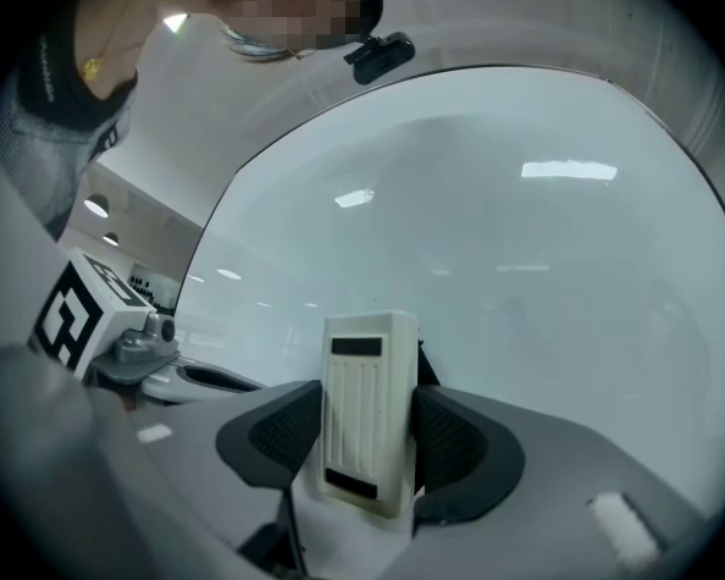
Does the eraser seen at <369, 407> lie beyond 5 centimetres of the camera?
Answer:
yes
So how far away from us is point <397, 197> in this picture? Round it.
Answer:
17 centimetres
Point <333, 167> is it farther from camera than the board seen at <536, 266>?
Answer:
yes
distance from camera to point <342, 392>? Round it.
Answer:
9 centimetres
Compute the depth of point <335, 198> in camera coordinates. Round it.
Answer:
21 centimetres
i need the depth for point <254, 348>
Round it.
Answer:
20 centimetres
Along the camera's optical axis, how much farther is point <252, 225> than point <326, 395>? Round it.
Answer:
21 centimetres
